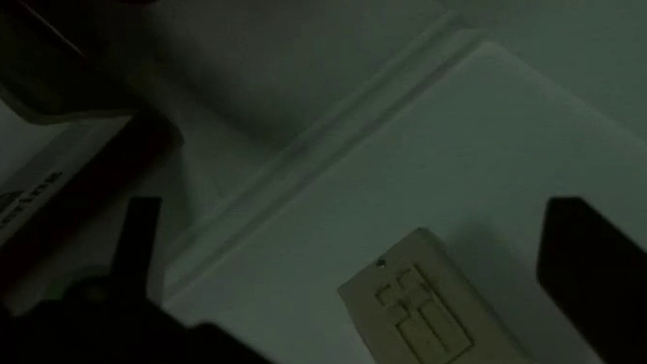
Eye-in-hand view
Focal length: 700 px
**How far from the camera would you say the switch plate at 418,310 is? Tell me briefly.**
Around 423 mm.

**Say the depth of the surface at 173,181. Tell me briefly.**
The depth is 698 mm.

**Tell me how far into the scene the surface at 318,67 sits, measured from the camera. Tell me briefly.**
The camera is 665 mm from the surface at 318,67.

**How far does the camera sit from the surface at 385,137? Tell me briefly.**
575 mm.

**Report the depth value at the surface at 455,345. Tell me briefly.**
Maybe 405 mm.

